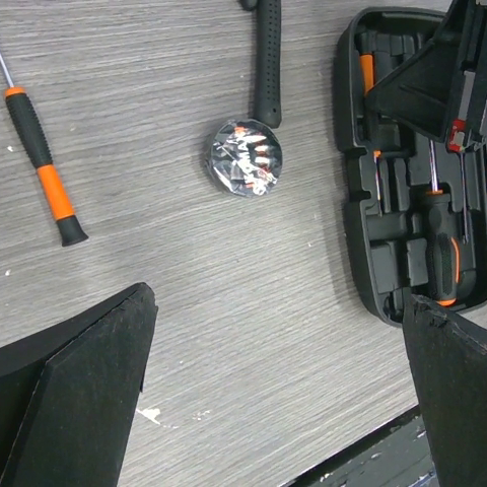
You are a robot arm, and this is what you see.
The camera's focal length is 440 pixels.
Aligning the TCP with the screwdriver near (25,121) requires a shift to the left.
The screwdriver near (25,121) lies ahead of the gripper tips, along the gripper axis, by 133 mm.
